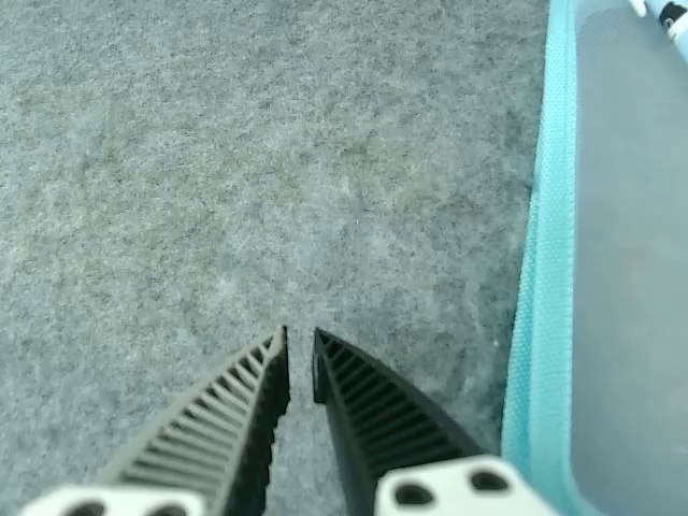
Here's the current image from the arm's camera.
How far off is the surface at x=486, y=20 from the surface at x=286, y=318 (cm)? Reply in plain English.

The actual distance between the surface at x=286, y=318 and the surface at x=486, y=20 is close to 15.7 cm.

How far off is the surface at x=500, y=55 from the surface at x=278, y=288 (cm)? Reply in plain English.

The actual distance between the surface at x=278, y=288 and the surface at x=500, y=55 is close to 13.5 cm.

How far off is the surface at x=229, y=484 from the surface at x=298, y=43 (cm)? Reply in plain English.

The actual distance between the surface at x=298, y=43 and the surface at x=229, y=484 is close to 20.3 cm.

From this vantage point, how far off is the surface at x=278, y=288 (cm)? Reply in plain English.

The surface at x=278, y=288 appears at a camera distance of 17.6 cm.

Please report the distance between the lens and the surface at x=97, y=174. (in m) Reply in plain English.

The camera sees the surface at x=97, y=174 at a depth of 0.214 m.

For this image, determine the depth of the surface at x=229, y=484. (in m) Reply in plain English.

From the viewpoint of this photo, the surface at x=229, y=484 is 0.078 m away.

